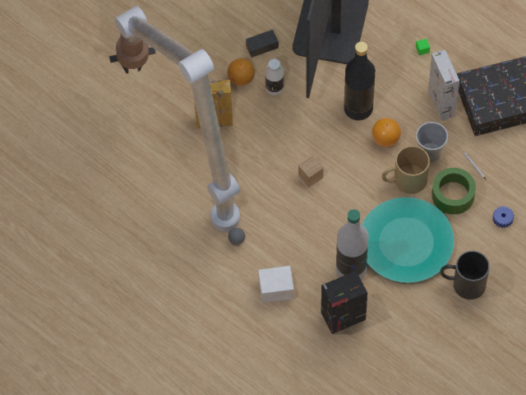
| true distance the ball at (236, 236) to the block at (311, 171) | 0.26 m |
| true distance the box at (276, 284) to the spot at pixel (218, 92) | 0.51 m |
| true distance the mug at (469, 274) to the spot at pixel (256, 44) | 0.84 m |
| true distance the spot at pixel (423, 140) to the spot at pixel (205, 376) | 0.84 m |
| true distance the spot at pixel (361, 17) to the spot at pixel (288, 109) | 0.33 m |
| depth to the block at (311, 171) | 5.55 m |
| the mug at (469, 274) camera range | 5.47 m |
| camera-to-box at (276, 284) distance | 5.40 m |
